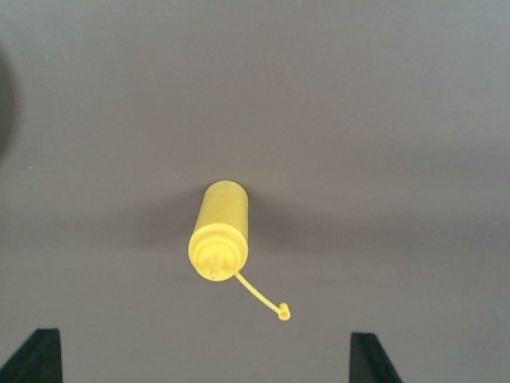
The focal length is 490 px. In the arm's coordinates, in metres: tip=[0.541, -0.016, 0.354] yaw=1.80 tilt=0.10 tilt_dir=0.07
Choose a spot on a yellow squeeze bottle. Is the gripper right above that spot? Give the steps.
Yellow squeeze bottle: pixel (218, 244)
Spot straight below the gripper: (233, 147)
Offset right in the image ≈ -0.009 m
Offset up in the image ≈ -0.047 m
Image right, in the arm's axes = (cos(yaw), sin(yaw)) = (cos(1.80), sin(1.80)) = (-0.227, 0.974)
Image up, in the arm's axes = (-sin(yaw), cos(yaw)) = (-0.974, -0.227)
Move = offset right × image right + offset up × image up = -0.009 × (-0.227, 0.974) + (-0.047) × (-0.974, -0.227) = (0.048, 0.002) m
Goal = tip + move = (0.541, -0.016) + (0.048, 0.002) = (0.589, -0.014) m
Distance to move = √(0.048² + 0.002²) = 0.048 m
Lined up (within 0.02 m)? 0.048 ≥ 0.02, so no
